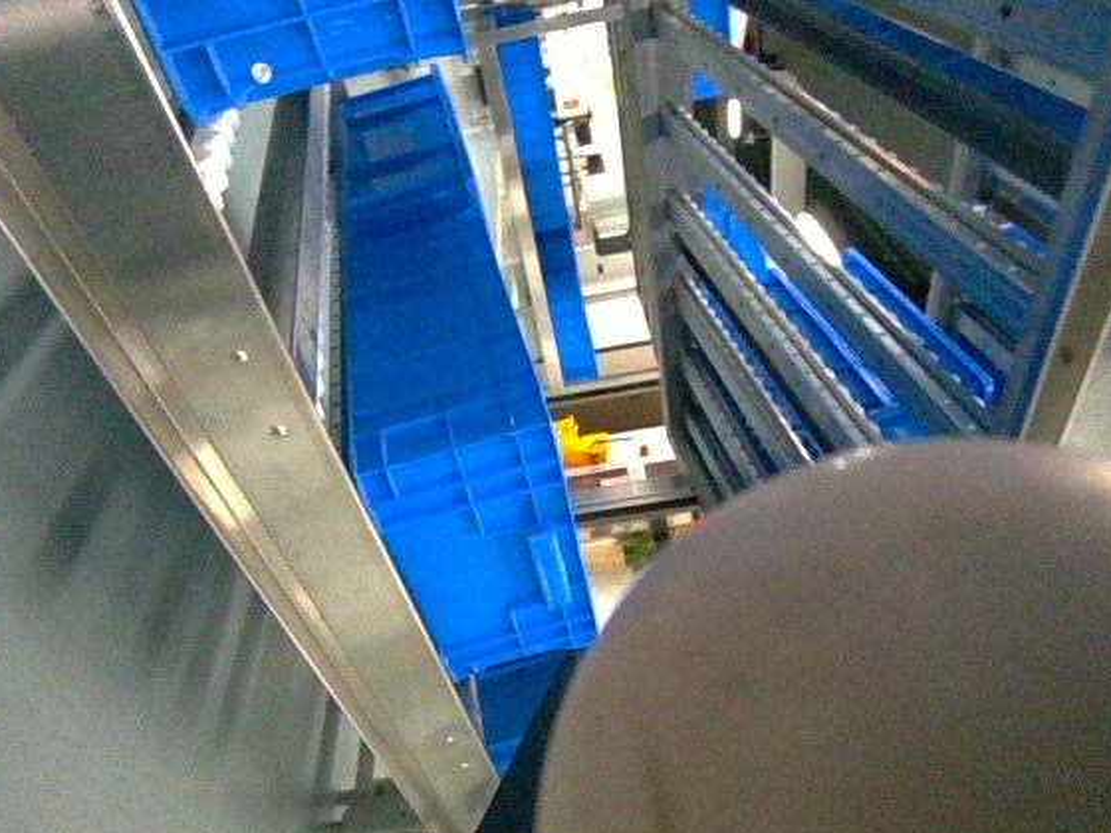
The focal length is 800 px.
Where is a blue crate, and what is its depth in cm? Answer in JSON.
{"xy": [449, 425], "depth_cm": 63.7}
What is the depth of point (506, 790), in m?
0.130
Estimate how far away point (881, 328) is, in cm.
76.6
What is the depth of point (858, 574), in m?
0.080
